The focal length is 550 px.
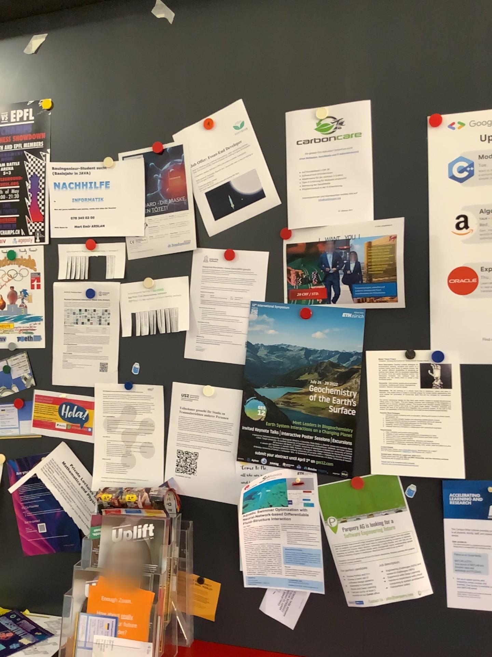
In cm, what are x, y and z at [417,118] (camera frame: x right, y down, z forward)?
(41, -48, 130)

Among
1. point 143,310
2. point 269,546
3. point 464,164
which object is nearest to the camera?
point 464,164

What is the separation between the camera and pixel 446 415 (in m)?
1.27

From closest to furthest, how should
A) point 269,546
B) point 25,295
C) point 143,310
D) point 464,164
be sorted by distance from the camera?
point 464,164 → point 269,546 → point 143,310 → point 25,295

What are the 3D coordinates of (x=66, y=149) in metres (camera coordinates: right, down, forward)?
(-0.52, -0.50, 1.58)

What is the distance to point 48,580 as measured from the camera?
1574 millimetres

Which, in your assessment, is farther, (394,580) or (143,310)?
(143,310)

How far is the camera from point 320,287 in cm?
135

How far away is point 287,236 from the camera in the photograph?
139 cm

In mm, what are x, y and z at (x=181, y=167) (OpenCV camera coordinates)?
(-170, -416, 1471)

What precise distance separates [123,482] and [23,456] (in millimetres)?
335

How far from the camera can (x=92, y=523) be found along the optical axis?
1504 mm

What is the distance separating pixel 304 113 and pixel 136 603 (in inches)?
49.7

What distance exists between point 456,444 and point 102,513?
0.91 meters

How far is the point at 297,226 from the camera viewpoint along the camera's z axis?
4.53 ft

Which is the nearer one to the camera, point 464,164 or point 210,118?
point 464,164

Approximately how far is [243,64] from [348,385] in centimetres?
87

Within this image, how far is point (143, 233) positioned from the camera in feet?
4.92

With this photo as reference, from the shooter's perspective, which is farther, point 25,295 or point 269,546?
point 25,295

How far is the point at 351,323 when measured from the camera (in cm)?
133

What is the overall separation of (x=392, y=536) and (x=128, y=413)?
2.46 feet

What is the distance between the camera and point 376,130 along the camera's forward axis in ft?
4.35

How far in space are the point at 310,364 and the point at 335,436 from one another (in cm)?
19
